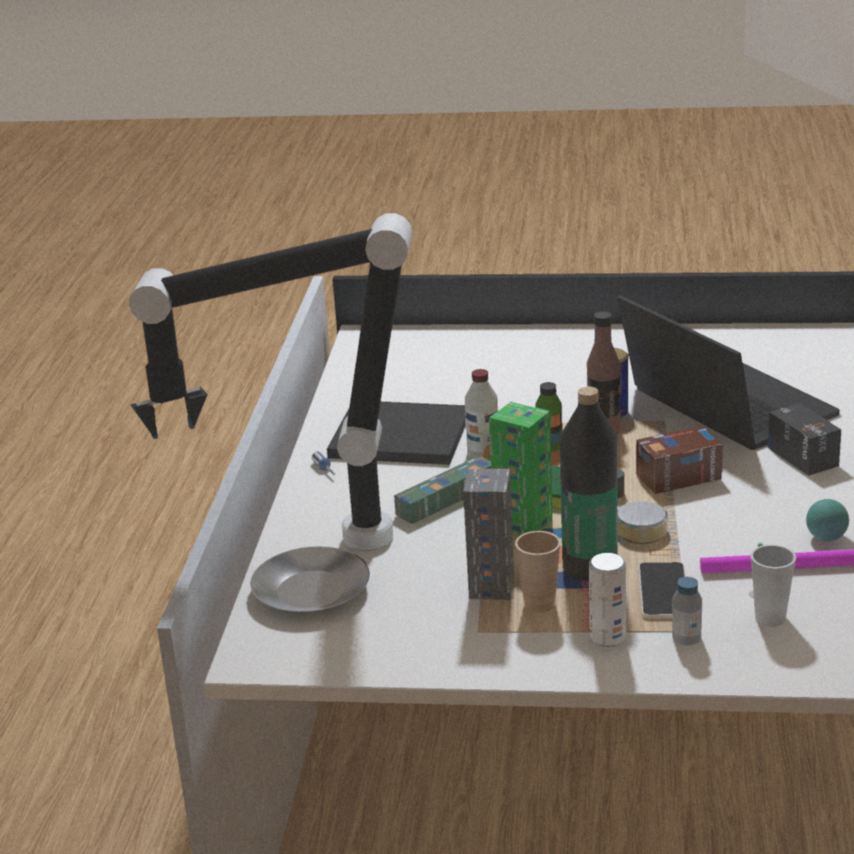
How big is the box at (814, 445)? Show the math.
Physical size ≈ 14.4 cm
Edge pixels: (769, 415), (839, 462)
Apparent size = √((839 - 769)² + (462 - 415)²) = 84 px
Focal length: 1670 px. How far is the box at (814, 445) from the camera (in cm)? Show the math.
Depth = focal length · physical size / apparent size = 1670 · 14.4 / 84 = 286.3 cm
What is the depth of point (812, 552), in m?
2.62
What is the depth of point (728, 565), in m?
2.62
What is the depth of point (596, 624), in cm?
245.4
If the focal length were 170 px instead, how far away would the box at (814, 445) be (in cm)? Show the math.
Depth = focal length · physical size / apparent size = 170 · 14.4 / 84 = 29.1 cm
